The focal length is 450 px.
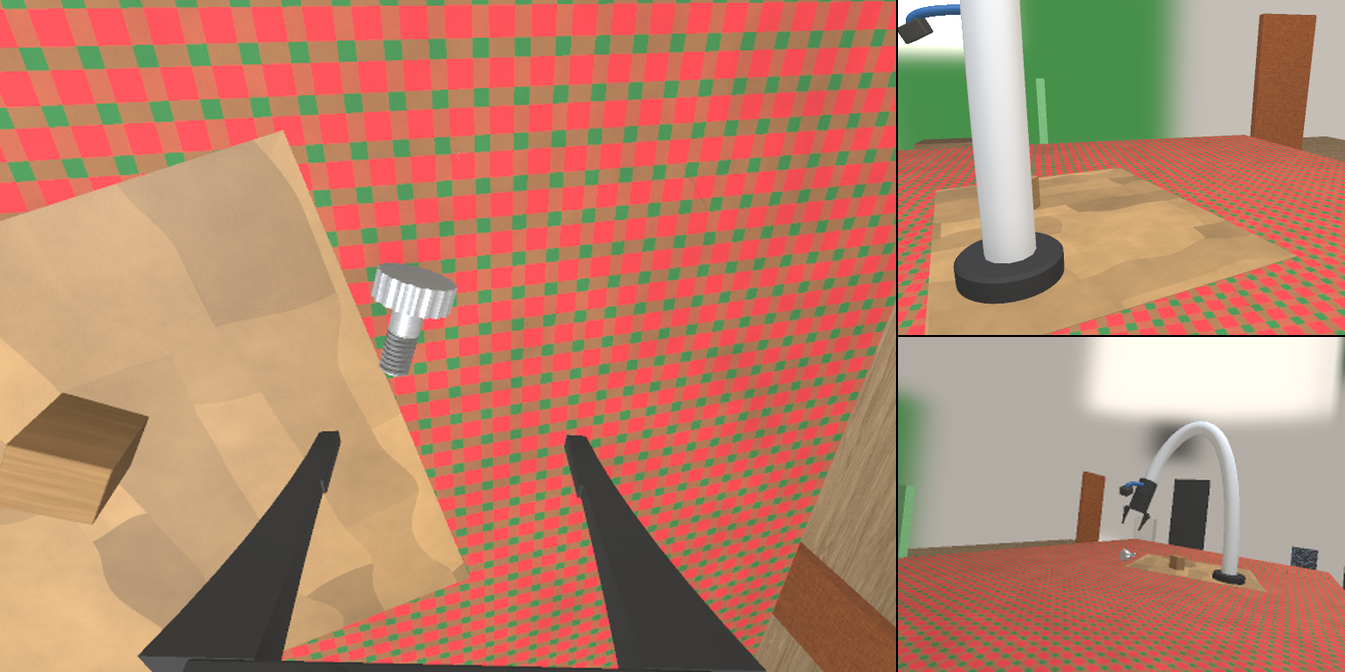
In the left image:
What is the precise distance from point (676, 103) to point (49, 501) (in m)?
0.34

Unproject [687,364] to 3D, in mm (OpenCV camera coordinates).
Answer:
(154, 19, 290)

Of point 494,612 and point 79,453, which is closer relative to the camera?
point 79,453

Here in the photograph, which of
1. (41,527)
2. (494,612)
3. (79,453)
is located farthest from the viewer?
(494,612)

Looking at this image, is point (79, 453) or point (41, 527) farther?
point (41, 527)

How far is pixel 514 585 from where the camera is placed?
0.35 m

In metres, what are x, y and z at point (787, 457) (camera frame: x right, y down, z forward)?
(0.264, 0.095, 0.350)

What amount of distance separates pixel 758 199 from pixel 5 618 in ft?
1.62

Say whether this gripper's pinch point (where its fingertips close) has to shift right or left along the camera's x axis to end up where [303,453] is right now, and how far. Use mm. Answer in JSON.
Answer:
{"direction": "left", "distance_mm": 84}

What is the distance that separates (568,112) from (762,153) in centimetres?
11.5

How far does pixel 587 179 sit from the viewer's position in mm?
227

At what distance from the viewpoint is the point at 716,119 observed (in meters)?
0.23

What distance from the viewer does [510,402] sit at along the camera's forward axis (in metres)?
0.27

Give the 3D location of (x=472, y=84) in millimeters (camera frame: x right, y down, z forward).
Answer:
(11, -111, 199)

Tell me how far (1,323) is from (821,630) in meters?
2.25

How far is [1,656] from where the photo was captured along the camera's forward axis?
0.27m

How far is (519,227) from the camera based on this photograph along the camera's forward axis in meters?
0.23

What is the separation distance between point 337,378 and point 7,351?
0.481ft

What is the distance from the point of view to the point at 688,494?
344 millimetres

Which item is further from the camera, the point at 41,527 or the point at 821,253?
the point at 821,253

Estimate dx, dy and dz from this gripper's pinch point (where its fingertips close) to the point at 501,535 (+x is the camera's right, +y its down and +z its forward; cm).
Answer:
(3.7, 11.2, 19.0)

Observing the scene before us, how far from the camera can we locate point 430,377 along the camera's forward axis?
0.837 ft

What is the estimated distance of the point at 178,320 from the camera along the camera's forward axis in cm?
21.4

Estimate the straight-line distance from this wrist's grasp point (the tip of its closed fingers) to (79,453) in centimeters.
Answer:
17.2

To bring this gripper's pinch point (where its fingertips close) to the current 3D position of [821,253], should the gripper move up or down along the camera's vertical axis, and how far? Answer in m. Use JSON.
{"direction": "up", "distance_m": 0.080}

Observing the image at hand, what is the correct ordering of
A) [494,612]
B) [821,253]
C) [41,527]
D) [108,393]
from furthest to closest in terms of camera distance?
1. [494,612]
2. [821,253]
3. [41,527]
4. [108,393]

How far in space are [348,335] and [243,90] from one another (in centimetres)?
11.6
